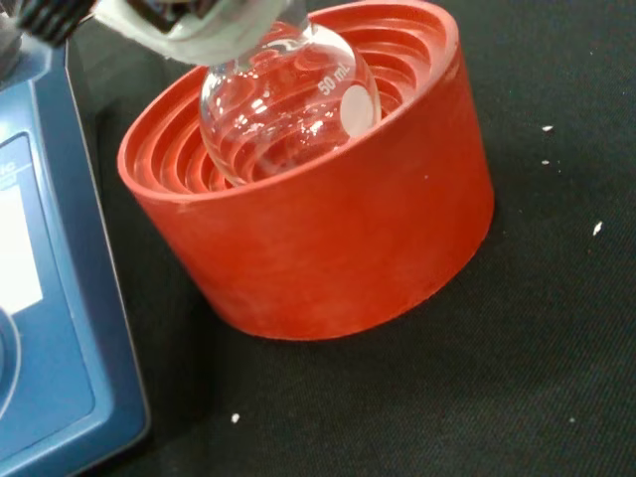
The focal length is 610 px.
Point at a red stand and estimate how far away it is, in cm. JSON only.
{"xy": [319, 220], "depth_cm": 13.0}
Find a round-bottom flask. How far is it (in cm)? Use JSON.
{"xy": [287, 98], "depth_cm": 14.6}
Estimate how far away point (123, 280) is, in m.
0.20
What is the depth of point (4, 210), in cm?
15.8
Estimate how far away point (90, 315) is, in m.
0.14
